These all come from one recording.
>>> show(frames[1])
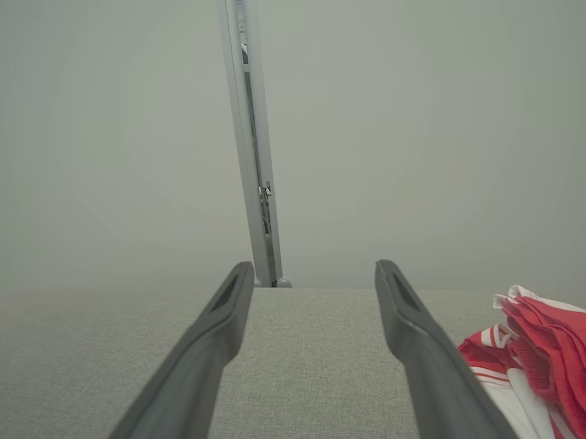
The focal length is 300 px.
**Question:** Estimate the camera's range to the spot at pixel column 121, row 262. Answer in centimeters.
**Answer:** 83.7 cm

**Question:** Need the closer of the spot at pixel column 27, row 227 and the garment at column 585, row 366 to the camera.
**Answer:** the garment at column 585, row 366

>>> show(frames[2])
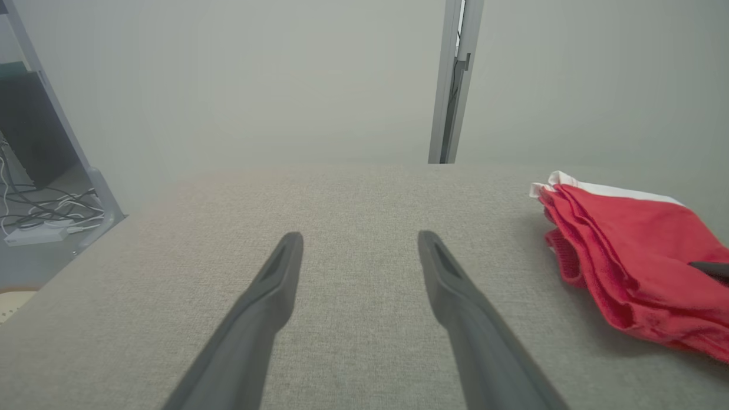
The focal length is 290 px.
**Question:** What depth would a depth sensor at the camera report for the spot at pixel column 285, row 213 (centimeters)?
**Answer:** 32.6 cm

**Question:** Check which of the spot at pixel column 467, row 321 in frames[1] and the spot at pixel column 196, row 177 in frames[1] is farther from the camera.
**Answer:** the spot at pixel column 196, row 177 in frames[1]

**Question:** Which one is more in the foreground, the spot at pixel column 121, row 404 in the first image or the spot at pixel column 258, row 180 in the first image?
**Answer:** the spot at pixel column 121, row 404 in the first image

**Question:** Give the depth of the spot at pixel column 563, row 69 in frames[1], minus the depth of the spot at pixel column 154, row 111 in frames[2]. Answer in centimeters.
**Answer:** -21.2 cm

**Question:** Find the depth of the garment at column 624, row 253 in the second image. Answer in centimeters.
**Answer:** 18.6 cm

